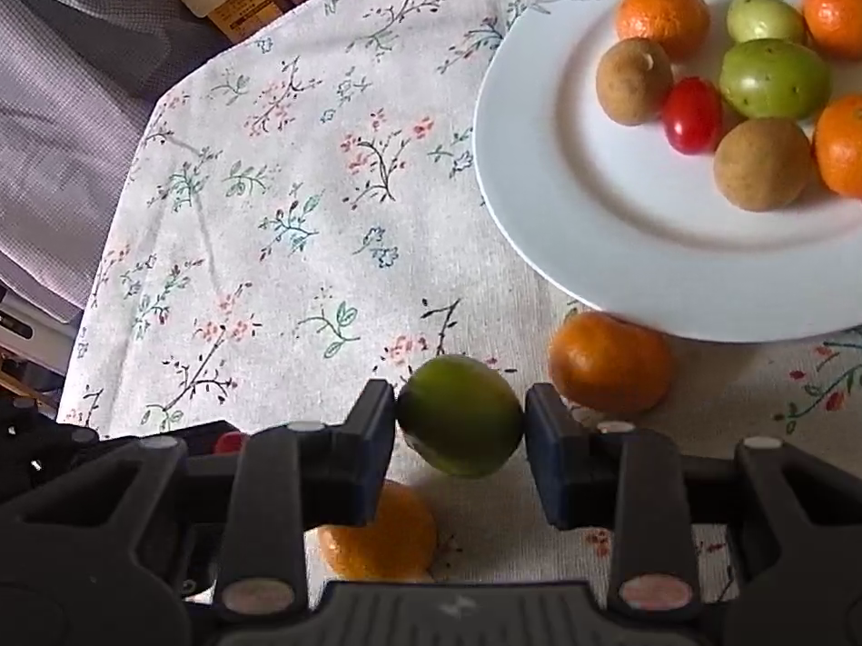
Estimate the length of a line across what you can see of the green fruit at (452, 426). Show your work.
Physical span ~ 2.4 cm
Edges: (424, 459), (498, 373)
Span in pixels = sqrt((498 - 424)**2 + (459 - 373)**2) = 113 px
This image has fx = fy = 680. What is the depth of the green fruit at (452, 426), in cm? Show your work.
Depth = focal length * physical span / span in pixels = 680 * 2.4 / 113 = 14.4 cm
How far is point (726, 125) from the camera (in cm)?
19.8
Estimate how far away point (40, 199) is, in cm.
57.8
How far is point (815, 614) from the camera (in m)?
0.049
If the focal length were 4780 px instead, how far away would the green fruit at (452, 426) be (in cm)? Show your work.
Depth = focal length * physical span / span in pixels = 4780 * 2.4 / 113 = 101.5 cm
